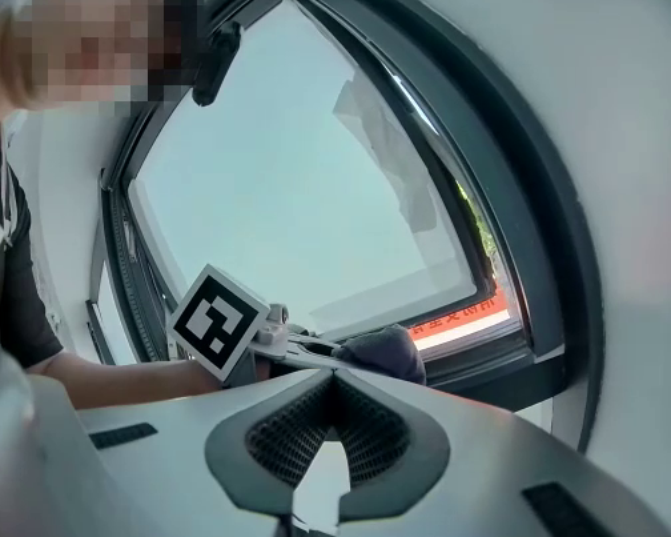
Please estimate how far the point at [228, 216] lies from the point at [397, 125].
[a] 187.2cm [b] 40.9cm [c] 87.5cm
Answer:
[b] 40.9cm
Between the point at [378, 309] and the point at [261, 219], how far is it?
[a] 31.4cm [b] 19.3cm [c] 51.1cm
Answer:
[a] 31.4cm
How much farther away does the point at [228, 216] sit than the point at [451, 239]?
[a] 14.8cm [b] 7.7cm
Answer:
[a] 14.8cm
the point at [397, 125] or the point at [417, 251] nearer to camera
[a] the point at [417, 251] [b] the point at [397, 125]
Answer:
[b] the point at [397, 125]
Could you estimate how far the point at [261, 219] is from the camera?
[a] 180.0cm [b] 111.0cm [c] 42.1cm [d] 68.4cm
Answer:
[c] 42.1cm
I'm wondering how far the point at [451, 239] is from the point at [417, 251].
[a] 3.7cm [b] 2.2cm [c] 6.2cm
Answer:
[c] 6.2cm
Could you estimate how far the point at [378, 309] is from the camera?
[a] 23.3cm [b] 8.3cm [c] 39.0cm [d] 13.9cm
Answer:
[c] 39.0cm
